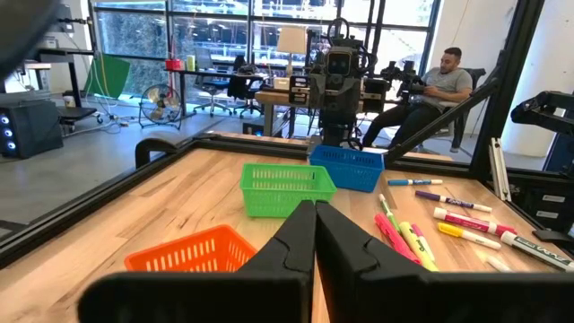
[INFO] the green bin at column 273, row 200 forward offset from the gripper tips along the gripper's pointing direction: 31 centimetres.
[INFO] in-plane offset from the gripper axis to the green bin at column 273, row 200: Left: 3 centimetres, then down: 15 centimetres.
